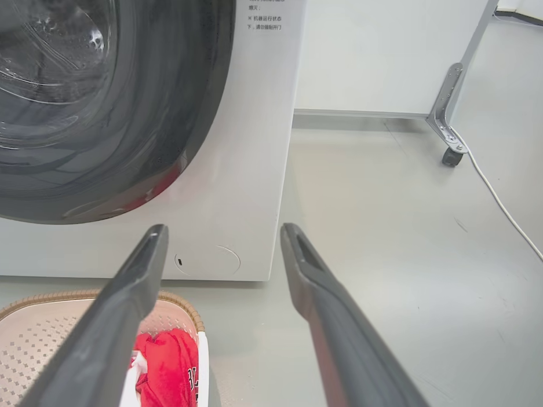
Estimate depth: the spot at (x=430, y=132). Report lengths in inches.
~45.3 inches
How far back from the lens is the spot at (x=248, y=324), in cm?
~50.7 centimetres
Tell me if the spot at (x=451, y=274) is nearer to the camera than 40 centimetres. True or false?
False
